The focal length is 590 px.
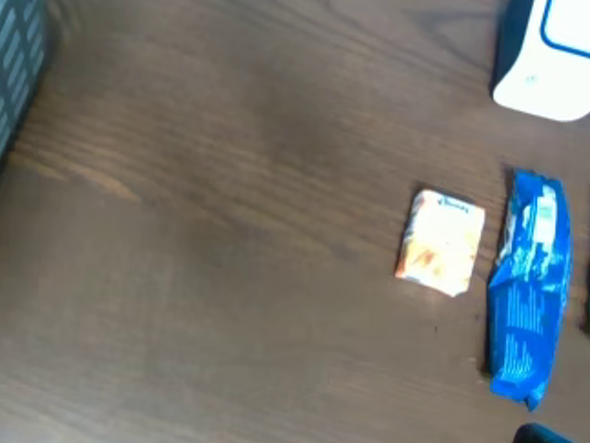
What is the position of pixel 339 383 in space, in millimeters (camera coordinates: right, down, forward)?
(33, 126, 463)

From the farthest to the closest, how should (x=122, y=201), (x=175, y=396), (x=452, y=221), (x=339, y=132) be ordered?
(x=339, y=132)
(x=452, y=221)
(x=122, y=201)
(x=175, y=396)

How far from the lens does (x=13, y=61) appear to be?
36.7cm

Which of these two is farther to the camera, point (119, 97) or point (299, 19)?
point (299, 19)

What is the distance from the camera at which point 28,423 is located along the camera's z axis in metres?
0.40

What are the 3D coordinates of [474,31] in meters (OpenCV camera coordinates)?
(0.167, -0.179, 0.595)

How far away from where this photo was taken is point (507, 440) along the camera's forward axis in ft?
1.57

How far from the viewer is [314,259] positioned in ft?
1.60

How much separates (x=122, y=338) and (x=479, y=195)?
0.33 m

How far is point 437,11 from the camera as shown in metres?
0.59

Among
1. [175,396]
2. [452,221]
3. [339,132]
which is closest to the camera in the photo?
[175,396]

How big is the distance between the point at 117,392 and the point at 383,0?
428 mm

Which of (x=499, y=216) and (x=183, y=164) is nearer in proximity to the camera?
(x=183, y=164)

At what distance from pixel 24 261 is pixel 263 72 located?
10.25 inches

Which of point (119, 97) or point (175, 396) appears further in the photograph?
point (119, 97)

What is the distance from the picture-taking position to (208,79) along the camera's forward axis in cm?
51.6

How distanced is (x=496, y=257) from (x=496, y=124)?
0.13 meters

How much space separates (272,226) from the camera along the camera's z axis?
48.8cm

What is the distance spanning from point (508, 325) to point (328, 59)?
0.27 m

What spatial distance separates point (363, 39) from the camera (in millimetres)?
564

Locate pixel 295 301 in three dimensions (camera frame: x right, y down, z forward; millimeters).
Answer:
(-1, 64, 474)

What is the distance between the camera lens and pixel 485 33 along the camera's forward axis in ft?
1.96

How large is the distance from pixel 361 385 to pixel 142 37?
0.35 m
